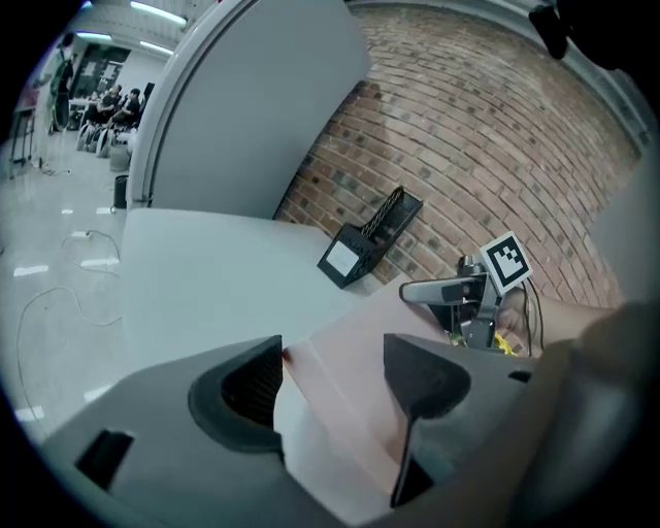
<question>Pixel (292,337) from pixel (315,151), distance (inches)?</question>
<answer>Approximately 29.5 inches</answer>
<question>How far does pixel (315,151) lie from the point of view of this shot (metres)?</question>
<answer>Approximately 0.625 metres</answer>
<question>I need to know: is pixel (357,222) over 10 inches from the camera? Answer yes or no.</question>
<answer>Yes</answer>
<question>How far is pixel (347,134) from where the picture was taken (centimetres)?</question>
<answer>Approximately 54.9 centimetres</answer>
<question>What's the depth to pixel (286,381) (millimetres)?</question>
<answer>Approximately 144 millimetres</answer>
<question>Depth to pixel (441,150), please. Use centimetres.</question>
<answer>Approximately 40.5 centimetres</answer>
